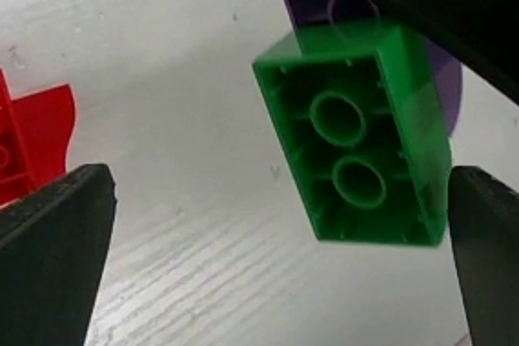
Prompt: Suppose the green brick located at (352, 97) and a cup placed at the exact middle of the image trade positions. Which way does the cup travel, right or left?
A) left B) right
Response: B

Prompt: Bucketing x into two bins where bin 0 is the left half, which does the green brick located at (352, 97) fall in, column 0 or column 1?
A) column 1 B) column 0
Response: A

